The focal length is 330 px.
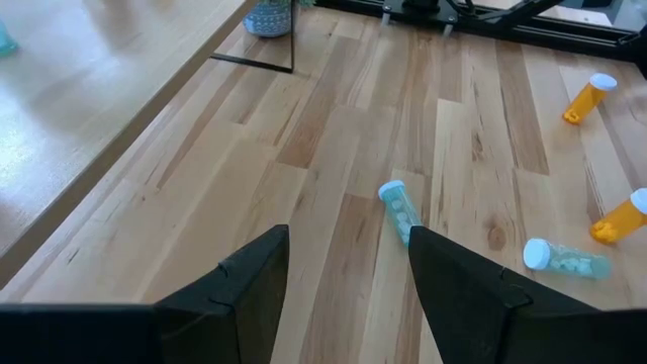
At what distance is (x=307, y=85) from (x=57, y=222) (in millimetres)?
348

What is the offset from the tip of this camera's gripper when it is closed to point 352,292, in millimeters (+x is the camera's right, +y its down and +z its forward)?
(12, 72, 167)

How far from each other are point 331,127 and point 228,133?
0.120 m

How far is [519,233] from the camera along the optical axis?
32.0 centimetres

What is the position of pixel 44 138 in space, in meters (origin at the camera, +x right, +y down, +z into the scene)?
(-0.145, -0.024, 0.168)

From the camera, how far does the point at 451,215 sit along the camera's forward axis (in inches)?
12.94

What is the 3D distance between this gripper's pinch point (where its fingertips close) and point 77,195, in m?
0.138

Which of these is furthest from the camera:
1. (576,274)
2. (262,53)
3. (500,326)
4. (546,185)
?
(262,53)

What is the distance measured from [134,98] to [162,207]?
0.152 metres

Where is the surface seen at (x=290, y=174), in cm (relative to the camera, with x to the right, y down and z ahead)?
(-3.7, -1.1, 34.9)

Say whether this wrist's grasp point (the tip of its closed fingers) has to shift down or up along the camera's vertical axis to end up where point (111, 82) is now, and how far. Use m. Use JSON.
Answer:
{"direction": "up", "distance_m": 0.081}

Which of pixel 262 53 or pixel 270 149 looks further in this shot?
pixel 262 53

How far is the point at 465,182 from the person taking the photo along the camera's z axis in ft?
1.167

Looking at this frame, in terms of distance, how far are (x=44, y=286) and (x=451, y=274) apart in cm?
32.3

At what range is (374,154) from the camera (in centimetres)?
37.4

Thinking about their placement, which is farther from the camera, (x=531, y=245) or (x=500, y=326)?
(x=531, y=245)

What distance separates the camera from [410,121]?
0.412 meters

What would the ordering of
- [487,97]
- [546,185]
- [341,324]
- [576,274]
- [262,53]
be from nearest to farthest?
[341,324], [576,274], [546,185], [487,97], [262,53]

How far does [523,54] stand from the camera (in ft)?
1.741

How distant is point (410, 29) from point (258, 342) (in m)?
0.593

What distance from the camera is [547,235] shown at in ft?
1.051

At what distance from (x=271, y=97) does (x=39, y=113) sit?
0.893 feet

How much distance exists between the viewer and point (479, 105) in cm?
44.0

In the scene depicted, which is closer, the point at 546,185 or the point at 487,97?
the point at 546,185

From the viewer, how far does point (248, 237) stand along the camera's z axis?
302 mm

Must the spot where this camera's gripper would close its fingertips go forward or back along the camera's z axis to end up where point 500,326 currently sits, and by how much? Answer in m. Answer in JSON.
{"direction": "back", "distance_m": 0.047}

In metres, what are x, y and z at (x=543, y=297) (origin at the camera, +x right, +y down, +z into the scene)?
(0.042, 0.022, 0.062)
